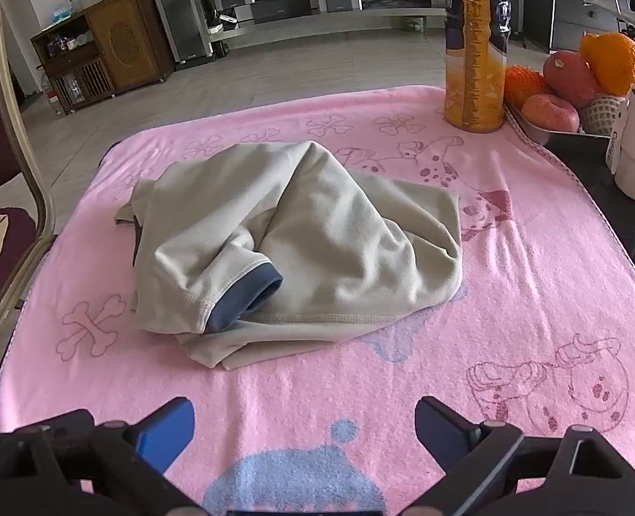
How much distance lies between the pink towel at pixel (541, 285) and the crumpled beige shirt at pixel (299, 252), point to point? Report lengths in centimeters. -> 22.7 cm
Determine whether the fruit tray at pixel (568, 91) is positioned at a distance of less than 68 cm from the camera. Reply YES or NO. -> YES
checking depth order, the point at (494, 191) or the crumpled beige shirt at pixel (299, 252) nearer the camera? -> the crumpled beige shirt at pixel (299, 252)
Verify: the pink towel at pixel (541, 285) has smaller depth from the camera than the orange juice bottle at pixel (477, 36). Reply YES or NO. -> YES
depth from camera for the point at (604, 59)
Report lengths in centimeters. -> 40.7 cm
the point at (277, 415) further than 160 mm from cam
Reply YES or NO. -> YES
